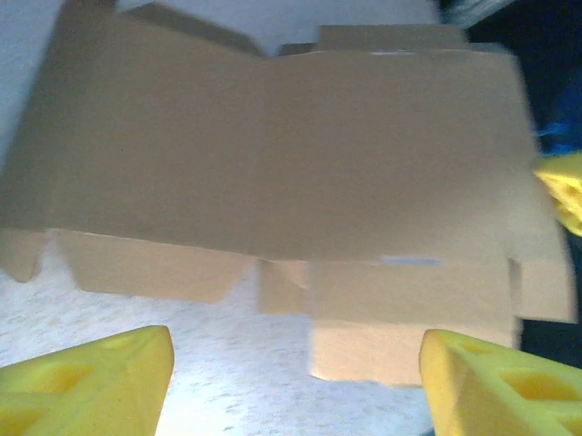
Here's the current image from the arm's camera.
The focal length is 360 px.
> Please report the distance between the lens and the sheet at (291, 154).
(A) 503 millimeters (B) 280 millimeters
B
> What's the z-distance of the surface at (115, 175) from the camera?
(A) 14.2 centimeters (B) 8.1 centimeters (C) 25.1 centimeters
C
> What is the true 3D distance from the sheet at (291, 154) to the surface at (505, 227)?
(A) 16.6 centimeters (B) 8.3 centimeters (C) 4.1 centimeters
A
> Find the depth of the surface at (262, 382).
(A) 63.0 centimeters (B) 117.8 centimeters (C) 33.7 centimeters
C
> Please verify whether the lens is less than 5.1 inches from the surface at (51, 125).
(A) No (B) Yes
A
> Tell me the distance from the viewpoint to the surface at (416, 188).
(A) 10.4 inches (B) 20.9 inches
A
